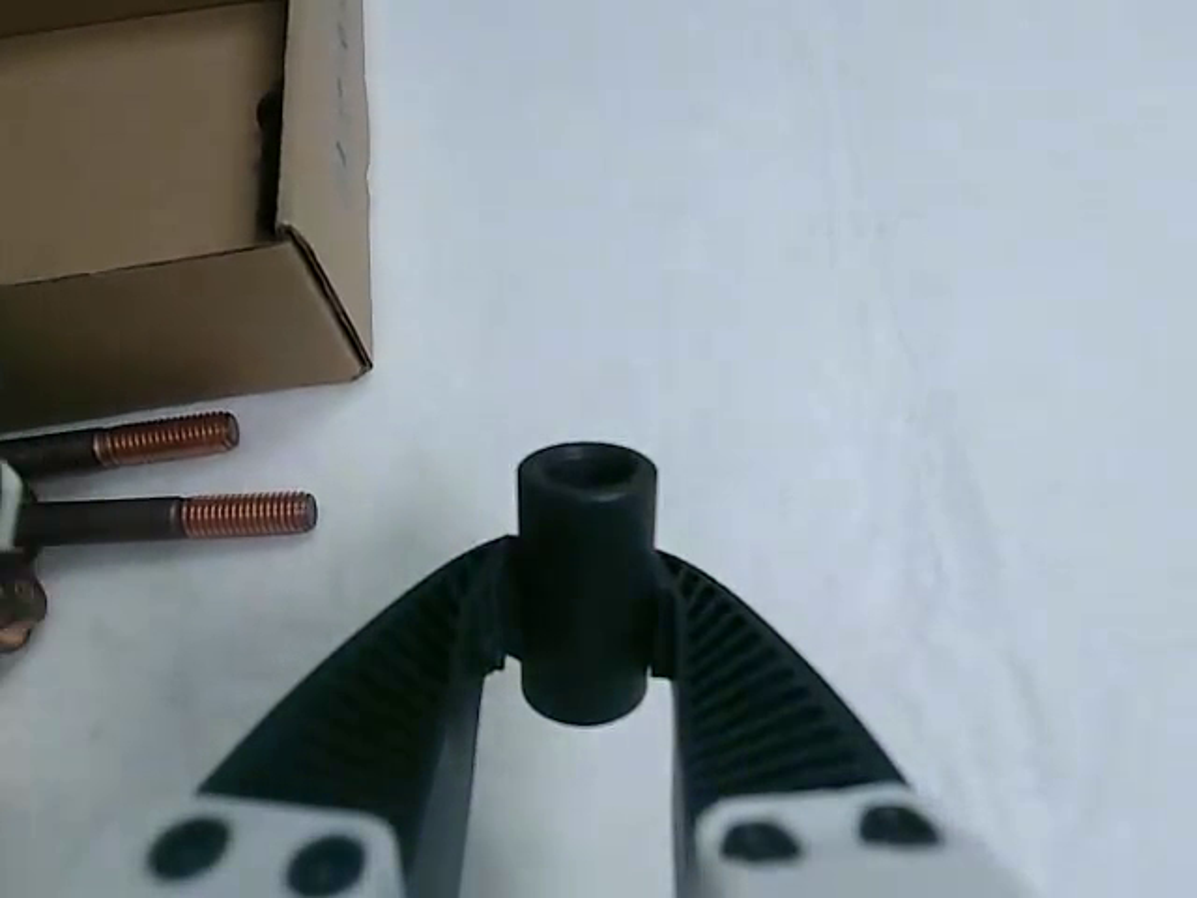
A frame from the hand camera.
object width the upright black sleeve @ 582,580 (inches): 0.9
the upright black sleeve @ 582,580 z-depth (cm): 11.4
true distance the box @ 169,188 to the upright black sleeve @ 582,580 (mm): 185
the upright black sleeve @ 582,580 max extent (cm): 4.1
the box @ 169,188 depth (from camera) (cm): 23.0
